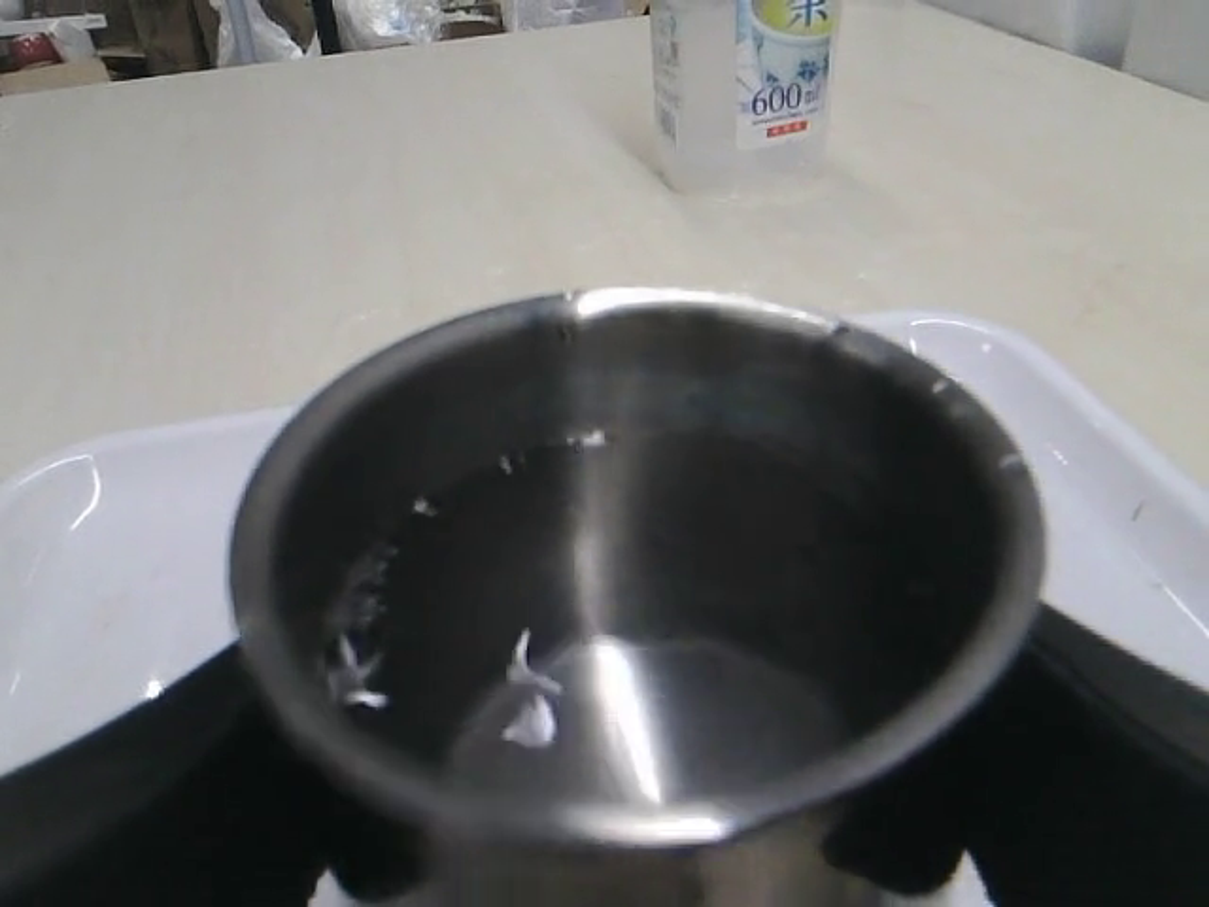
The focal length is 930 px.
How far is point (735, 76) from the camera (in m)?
0.345
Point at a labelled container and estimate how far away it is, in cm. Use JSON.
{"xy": [747, 84], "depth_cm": 34.7}
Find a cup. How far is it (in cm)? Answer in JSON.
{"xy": [643, 565], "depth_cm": 13.7}
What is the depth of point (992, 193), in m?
0.367
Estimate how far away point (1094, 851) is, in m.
0.077
